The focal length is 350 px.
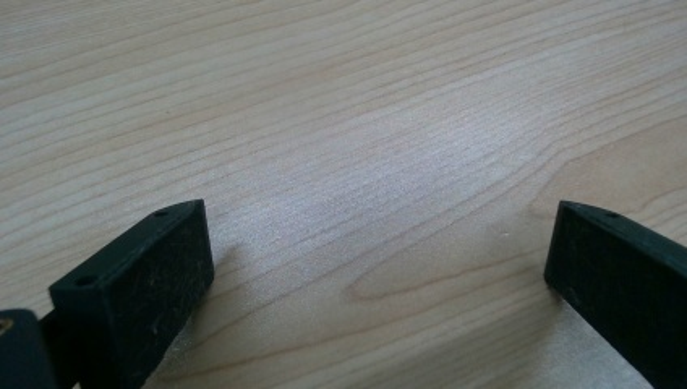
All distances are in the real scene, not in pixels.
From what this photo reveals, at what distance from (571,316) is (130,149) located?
0.469ft

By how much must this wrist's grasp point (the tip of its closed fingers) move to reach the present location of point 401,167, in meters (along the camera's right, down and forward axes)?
(0.009, -0.016, 0.001)

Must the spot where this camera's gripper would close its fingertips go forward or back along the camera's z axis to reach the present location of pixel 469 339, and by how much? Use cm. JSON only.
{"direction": "back", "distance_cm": 2.2}

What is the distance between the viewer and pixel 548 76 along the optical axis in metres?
0.131

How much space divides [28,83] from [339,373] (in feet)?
0.492

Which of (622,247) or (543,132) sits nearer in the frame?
(622,247)

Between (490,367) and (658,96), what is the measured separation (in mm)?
118

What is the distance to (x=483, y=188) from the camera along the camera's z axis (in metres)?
0.111

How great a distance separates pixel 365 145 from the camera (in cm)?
11.8

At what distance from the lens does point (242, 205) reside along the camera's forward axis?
10.9 centimetres

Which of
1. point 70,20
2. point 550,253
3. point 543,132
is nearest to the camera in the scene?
point 550,253

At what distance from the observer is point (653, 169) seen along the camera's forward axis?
0.114 m

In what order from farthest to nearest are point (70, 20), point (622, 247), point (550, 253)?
point (70, 20) > point (550, 253) > point (622, 247)

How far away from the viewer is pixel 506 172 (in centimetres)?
11.3

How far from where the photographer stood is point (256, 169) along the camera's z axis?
0.114m

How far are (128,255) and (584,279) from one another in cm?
9.2

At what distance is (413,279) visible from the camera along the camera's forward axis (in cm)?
9.9

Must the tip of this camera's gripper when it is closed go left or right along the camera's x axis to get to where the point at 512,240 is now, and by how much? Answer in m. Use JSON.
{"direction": "right", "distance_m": 0.040}

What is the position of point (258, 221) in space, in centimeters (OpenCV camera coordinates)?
(-2.6, 0.8, 10.6)

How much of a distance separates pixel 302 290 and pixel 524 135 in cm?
9.0

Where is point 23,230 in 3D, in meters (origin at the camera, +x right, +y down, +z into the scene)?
(-0.096, 0.011, 0.105)

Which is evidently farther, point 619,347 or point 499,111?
point 499,111

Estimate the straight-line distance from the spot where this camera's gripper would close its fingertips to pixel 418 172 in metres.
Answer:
0.021

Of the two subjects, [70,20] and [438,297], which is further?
[70,20]

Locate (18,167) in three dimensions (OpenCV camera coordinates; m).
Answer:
(-0.106, -0.009, 0.114)

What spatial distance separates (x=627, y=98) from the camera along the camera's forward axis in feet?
0.417

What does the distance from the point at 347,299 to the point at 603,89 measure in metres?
0.120
